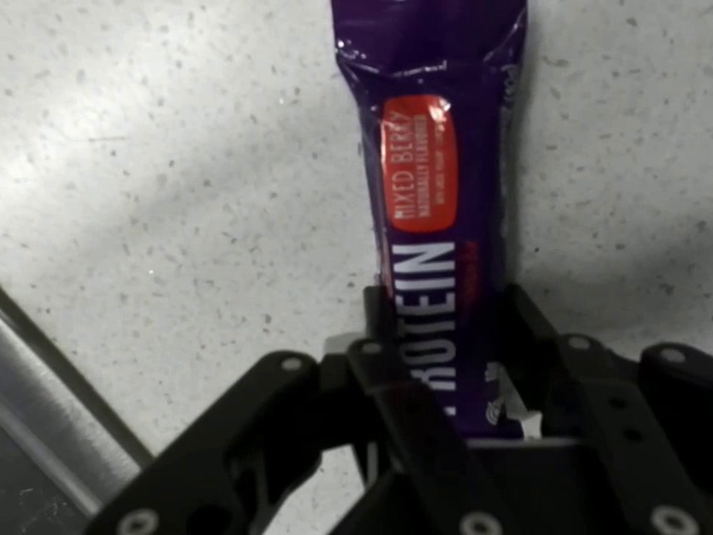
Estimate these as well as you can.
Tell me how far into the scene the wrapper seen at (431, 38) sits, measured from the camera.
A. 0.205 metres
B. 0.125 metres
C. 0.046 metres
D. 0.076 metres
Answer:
B.
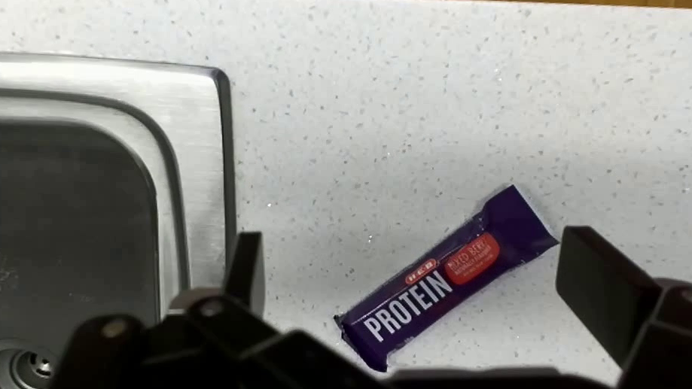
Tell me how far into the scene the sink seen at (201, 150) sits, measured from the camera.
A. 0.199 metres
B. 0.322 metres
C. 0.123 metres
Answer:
B.
